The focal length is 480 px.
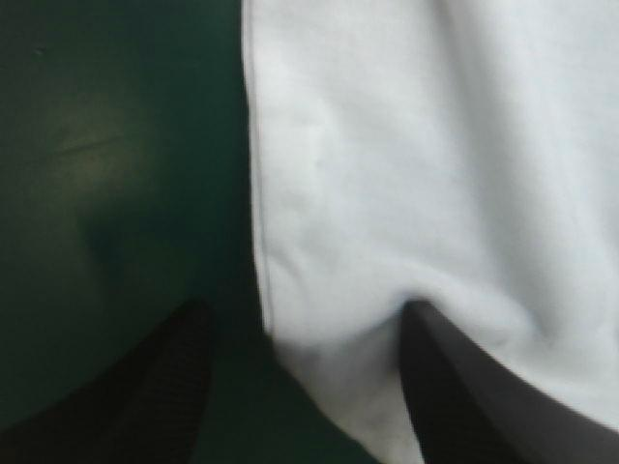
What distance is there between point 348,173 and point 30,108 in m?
0.071

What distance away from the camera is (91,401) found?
0.243 ft

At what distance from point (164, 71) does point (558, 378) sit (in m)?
0.125

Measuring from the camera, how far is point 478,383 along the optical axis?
0.080 m

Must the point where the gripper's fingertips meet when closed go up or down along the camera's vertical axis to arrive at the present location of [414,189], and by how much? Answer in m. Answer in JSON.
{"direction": "up", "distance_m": 0.036}

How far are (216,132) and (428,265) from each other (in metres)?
0.059

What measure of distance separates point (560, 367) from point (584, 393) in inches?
0.49

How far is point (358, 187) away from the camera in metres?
0.111

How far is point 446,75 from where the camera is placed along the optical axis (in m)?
0.103

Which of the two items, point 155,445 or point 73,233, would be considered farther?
point 73,233

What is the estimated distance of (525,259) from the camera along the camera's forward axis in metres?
0.115

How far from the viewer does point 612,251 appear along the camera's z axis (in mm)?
119

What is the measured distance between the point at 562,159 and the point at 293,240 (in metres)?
0.063

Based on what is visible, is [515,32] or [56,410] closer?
[56,410]

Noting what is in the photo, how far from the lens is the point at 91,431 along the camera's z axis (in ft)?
0.214

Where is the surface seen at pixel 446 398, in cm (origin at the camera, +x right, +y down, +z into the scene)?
(2.6, 3.5, 8.8)

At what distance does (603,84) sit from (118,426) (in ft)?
0.372

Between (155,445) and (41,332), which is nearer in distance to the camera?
(155,445)

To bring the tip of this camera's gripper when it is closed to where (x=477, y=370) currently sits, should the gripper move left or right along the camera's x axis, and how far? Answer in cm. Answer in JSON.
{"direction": "right", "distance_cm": 2.8}

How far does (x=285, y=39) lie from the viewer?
0.101 m

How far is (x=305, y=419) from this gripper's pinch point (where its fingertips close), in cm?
3.2

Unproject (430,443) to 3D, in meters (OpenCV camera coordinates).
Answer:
(0.025, 0.048, 0.098)

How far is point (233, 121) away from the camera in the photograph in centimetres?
10.6

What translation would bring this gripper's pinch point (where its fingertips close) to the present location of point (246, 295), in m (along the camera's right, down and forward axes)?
(-0.017, -0.009, 0.001)

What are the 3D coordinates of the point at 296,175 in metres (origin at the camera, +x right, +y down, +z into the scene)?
(-0.002, -0.007, 0.108)
